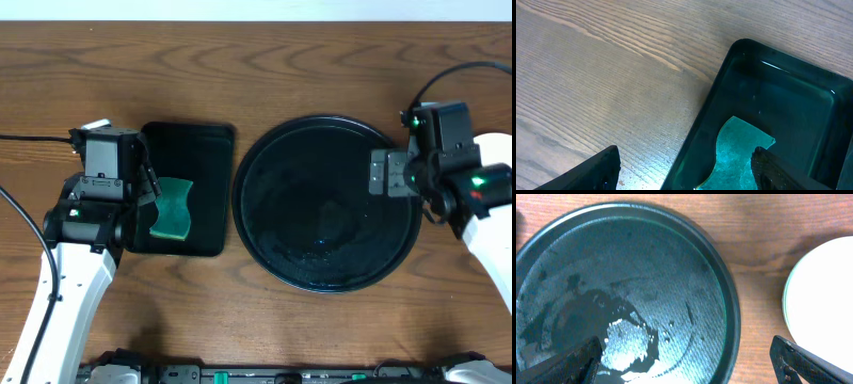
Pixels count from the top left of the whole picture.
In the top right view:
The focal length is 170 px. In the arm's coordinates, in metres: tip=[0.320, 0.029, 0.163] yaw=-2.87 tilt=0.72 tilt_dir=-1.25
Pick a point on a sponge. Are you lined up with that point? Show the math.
Sponge: pixel (737, 153)
Where the gripper would land if lowered vertically: (690, 146)
Gap right in the picture ≈ 0.063 m
Gap up in the picture ≈ -0.007 m
Picture right, in the arm's axes = (cos(yaw), sin(yaw)) = (cos(-2.87), sin(-2.87)) = (-0.963, -0.268)
Picture up, in the arm's axes = (-sin(yaw), cos(yaw)) = (0.268, -0.963)
Move = gap right · picture right + gap up · picture up = 0.063 · (-0.963, -0.268) + (-0.007) · (0.268, -0.963) = (-0.063, -0.010) m
New position = tip + move = (0.320, 0.029) + (-0.063, -0.010) = (0.257, 0.019) m
Length of the move = √((-0.063)² + (-0.010)²) = 0.064 m
Lined up (within 0.02 m)? 0.064 ≥ 0.02, so no
